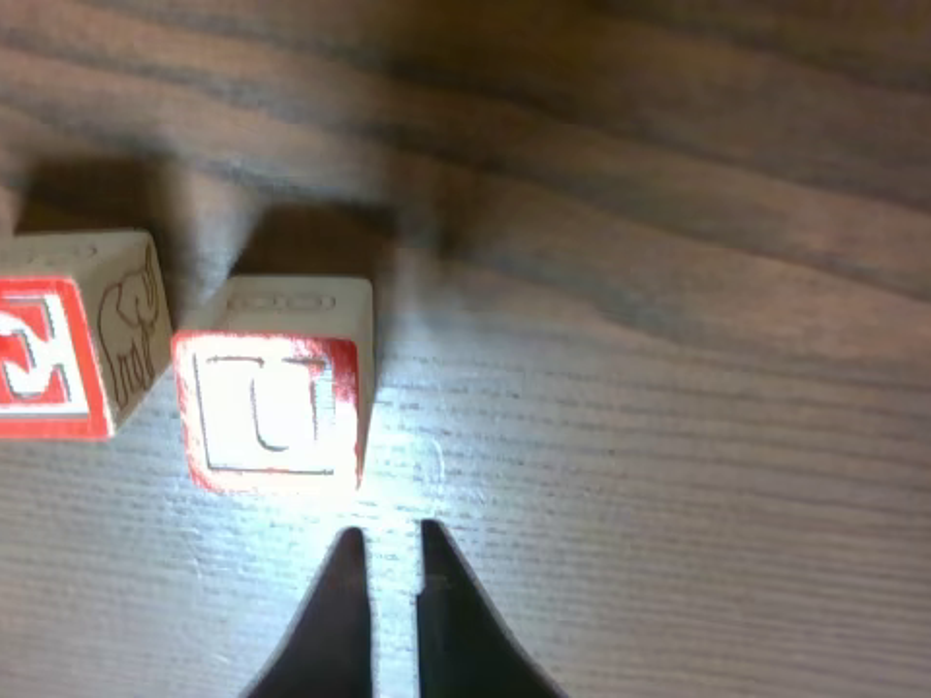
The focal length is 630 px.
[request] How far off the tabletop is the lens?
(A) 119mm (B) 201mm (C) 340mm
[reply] (A)
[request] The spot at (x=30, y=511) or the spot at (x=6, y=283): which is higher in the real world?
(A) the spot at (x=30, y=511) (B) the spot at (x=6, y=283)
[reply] (B)
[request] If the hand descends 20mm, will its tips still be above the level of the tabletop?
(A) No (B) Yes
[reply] (B)
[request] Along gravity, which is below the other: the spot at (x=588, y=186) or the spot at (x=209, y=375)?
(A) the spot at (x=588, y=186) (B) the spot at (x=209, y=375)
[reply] (A)
